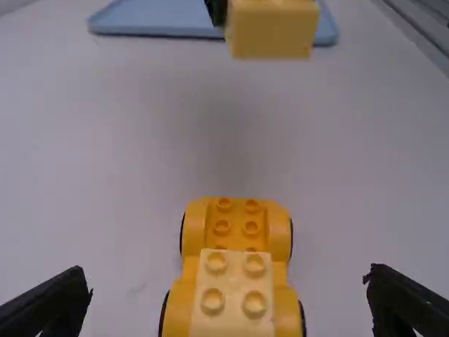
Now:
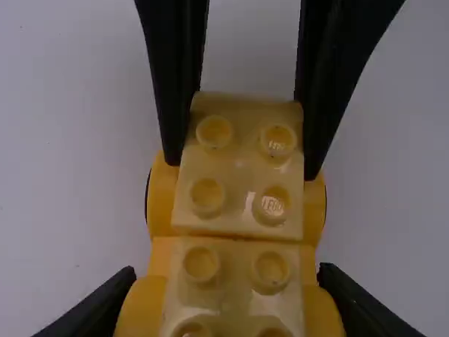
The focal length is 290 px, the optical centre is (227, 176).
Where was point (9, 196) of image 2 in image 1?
[102, 218]
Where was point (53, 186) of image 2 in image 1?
[131, 213]
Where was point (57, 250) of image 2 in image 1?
[134, 252]
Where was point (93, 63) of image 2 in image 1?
[156, 136]
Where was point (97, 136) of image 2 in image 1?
[159, 183]
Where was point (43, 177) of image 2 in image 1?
[124, 207]
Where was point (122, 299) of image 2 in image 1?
on the gripper
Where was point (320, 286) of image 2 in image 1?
on the gripper
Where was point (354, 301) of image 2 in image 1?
on the gripper
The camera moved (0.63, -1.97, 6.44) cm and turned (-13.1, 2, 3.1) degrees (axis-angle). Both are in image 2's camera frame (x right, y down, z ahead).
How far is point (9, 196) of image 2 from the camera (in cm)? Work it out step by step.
Match in image 1: (102, 218)
Lens distortion: small
With the camera's turn undone = (102, 218) rotated by (13.1, -2, -3.1) degrees = (92, 159)
Shift in x = 92 - 9 = 83 px
Pixels from centre = 92 - 227 = -135 px
Depth = (focal length * move right - pixels from centre * move ahead) / shift = (290 * 0.63 - (-135) * 6.44) / 83 = (182.7 - (-869.4)) / 83 = 1052.1 / 83 = 12.7 cm
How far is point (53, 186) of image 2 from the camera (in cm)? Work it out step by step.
Match in image 1: (131, 213)
Lens distortion: small
With the camera's turn undone = (131, 213) rotated by (13.1, -2, -3.1) degrees = (120, 152)
Shift in x = 120 - 53 = 67 px
Pixels from centre = 120 - 227 = -107 px
Depth = (focal length * move right - pixels from centre * move ahead) / shift = (290 * 0.63 - (-107) * 6.44) / 67 = (182.7 - (-689.08)) / 67 = 871.78 / 67 = 13.0 cm
